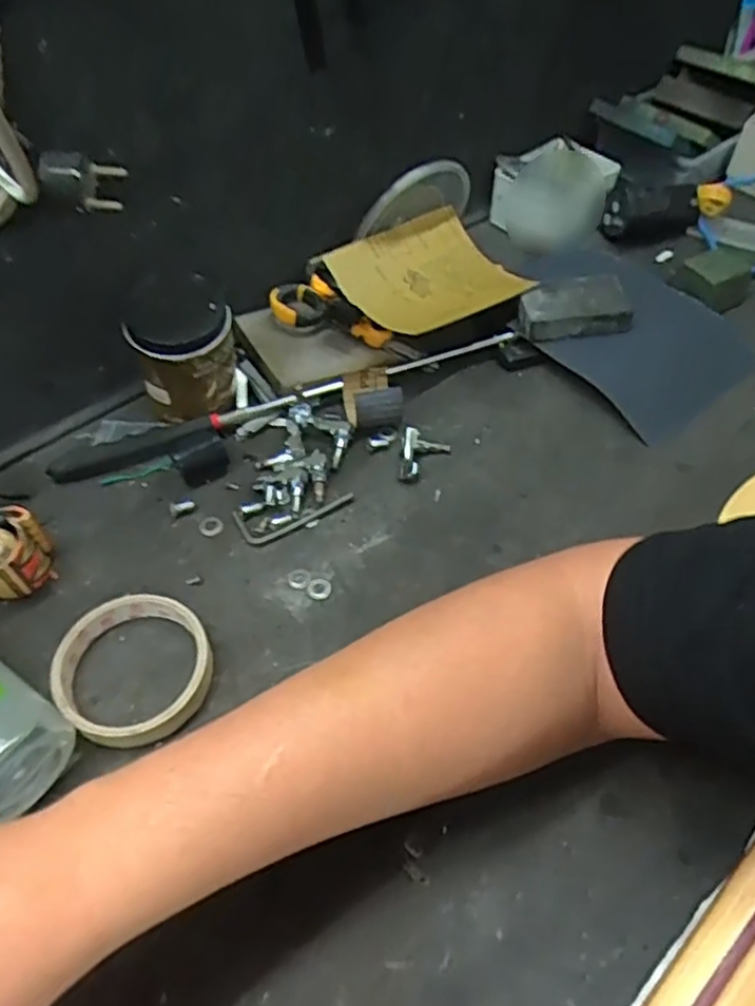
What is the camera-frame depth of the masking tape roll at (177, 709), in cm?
41.0
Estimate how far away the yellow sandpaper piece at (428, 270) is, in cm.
57.2
